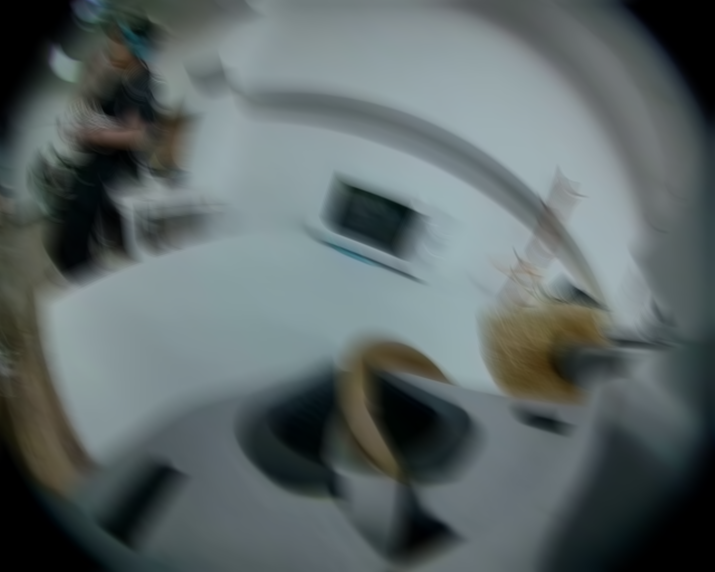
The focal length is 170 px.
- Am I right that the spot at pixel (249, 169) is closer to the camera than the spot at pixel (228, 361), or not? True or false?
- False.
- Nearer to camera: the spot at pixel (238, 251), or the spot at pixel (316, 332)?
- The spot at pixel (316, 332).
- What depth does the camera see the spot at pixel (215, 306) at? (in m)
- 0.166 m.
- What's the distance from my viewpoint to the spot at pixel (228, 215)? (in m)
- 1.026 m.
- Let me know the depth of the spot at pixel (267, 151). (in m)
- 0.847 m.
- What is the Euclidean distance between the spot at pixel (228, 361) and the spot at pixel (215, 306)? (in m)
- 0.082 m.
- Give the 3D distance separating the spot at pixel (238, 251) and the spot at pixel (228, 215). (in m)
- 1.124 m.
